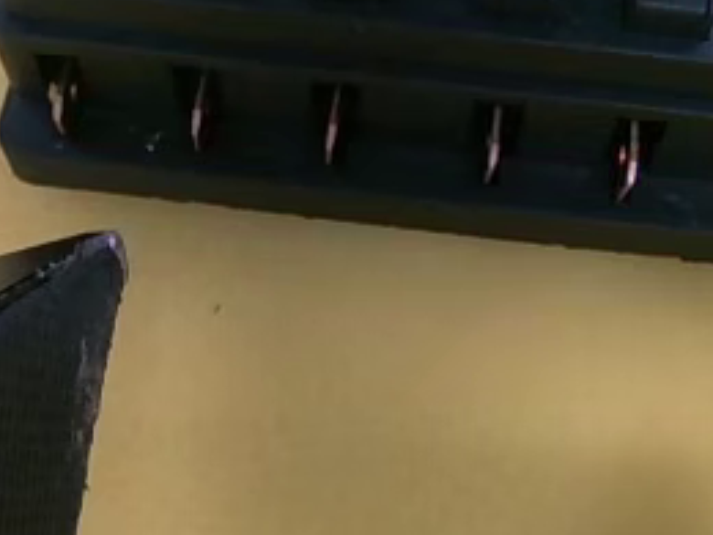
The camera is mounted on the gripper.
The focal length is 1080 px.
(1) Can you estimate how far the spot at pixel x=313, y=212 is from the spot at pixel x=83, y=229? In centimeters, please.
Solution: 2.6
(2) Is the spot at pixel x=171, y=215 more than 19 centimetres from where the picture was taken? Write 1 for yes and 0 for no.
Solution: 0
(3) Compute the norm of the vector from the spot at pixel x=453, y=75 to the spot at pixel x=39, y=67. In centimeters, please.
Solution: 4.4
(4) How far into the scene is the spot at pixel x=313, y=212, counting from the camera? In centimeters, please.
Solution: 12.2
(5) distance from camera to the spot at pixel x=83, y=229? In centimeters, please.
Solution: 12.3
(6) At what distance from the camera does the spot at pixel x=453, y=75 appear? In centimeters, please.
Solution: 10.7
